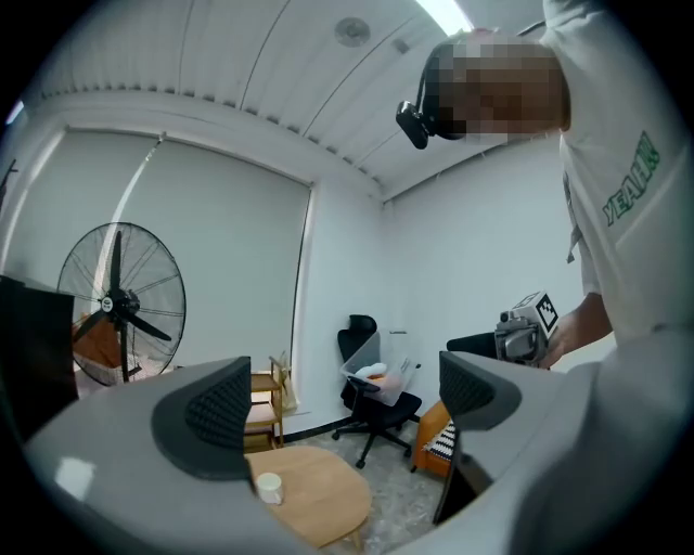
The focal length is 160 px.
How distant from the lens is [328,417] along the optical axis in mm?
1202

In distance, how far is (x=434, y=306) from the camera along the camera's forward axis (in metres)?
1.45

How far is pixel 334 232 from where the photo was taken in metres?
1.57

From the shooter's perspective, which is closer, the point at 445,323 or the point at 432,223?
the point at 445,323

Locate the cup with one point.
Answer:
(269, 489)

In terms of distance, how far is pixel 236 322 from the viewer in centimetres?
111.9

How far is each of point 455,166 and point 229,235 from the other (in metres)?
2.40

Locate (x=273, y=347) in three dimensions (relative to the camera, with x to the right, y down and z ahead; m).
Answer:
(-0.615, 0.591, 1.257)

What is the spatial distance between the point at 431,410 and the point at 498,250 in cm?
131.6

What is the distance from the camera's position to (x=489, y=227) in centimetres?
114.2

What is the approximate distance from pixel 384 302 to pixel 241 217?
1692 mm

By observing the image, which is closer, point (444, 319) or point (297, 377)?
point (297, 377)

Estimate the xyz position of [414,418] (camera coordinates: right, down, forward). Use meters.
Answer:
(0.691, 1.439, 1.285)

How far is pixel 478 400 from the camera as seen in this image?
0.203 feet

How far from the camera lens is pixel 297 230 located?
1.57 m

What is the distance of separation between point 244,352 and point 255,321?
0.879 feet

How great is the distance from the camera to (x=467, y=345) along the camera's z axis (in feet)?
0.82

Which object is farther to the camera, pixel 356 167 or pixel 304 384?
pixel 356 167
